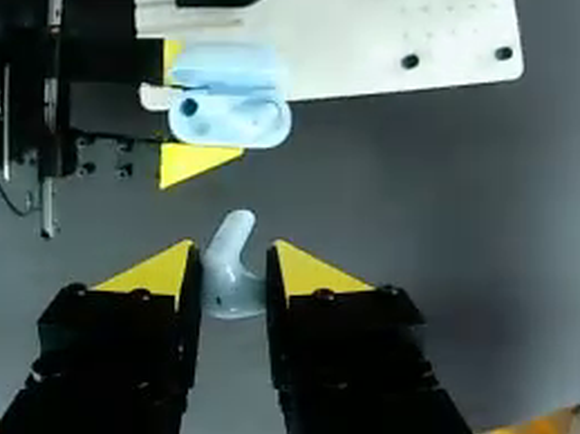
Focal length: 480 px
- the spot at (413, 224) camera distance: 0.362 metres.
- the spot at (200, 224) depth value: 0.357 metres.
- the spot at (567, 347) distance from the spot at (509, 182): 0.196 metres.
